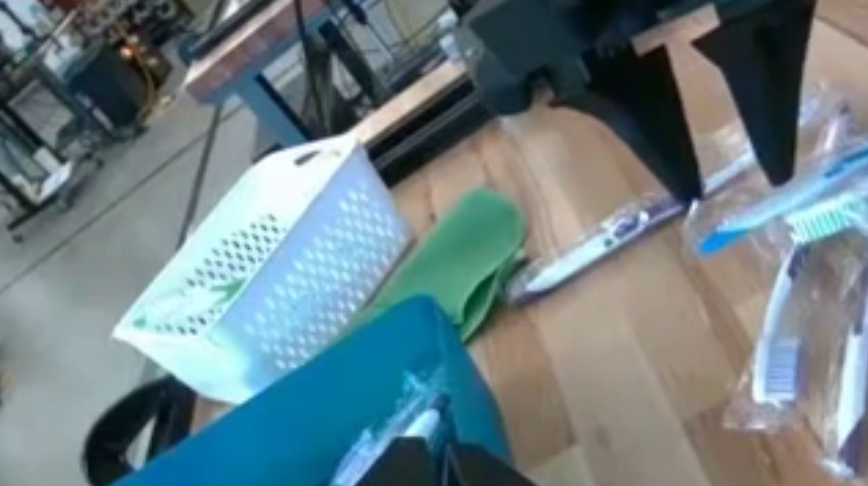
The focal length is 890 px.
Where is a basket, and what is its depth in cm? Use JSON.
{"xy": [256, 295], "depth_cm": 56.2}
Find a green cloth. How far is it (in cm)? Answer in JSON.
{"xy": [457, 267], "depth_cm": 56.6}
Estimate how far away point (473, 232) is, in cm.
58.0
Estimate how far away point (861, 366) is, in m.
0.333
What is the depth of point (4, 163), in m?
6.017
